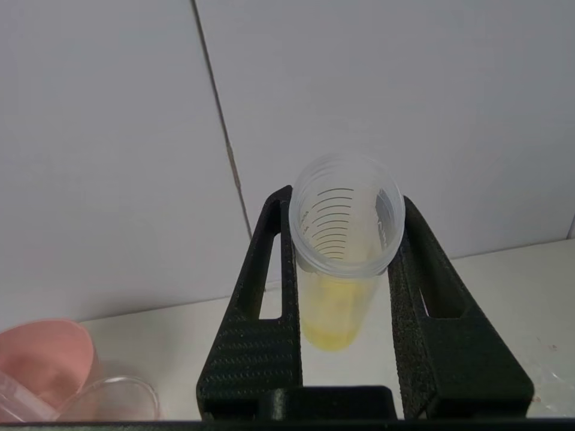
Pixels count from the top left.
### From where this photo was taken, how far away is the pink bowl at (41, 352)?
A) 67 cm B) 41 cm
B

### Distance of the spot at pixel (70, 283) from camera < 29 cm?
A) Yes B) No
B

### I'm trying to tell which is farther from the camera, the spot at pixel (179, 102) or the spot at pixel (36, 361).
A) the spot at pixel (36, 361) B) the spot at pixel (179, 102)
A

